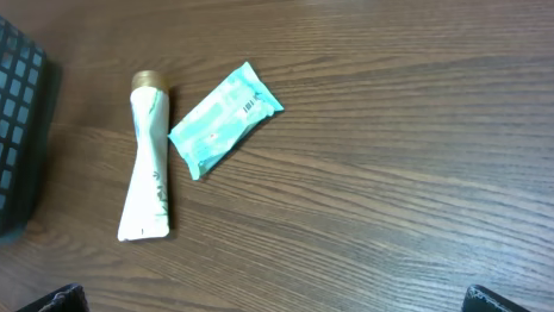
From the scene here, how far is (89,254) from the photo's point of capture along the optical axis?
0.50 metres

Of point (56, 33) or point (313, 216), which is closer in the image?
point (313, 216)

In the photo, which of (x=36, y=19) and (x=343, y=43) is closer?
(x=343, y=43)

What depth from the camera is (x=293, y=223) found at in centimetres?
38.0

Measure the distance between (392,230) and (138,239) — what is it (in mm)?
301

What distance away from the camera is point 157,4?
635 millimetres

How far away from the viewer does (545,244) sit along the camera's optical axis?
0.925ft

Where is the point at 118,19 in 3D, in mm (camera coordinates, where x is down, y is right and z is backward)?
(-239, -278, -677)

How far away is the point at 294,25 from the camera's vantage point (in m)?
0.48

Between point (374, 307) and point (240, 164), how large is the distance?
0.21 metres

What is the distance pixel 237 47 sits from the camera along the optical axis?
1.672 feet

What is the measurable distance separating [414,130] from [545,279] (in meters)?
0.15

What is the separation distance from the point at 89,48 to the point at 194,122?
14.25 inches

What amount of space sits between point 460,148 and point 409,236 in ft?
0.29

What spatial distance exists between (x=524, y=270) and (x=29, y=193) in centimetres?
65.4

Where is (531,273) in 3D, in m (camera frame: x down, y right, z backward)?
(0.085, 0.185, -0.279)

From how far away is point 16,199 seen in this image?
1.888 feet

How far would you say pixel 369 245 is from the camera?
339 mm

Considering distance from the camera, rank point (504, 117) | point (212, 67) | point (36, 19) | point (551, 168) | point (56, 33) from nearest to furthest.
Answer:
point (551, 168), point (504, 117), point (212, 67), point (56, 33), point (36, 19)

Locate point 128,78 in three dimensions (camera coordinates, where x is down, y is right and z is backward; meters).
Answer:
(-0.121, -0.231, -0.598)

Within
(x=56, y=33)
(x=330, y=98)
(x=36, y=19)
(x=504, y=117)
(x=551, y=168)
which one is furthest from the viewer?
(x=36, y=19)

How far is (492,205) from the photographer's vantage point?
307mm
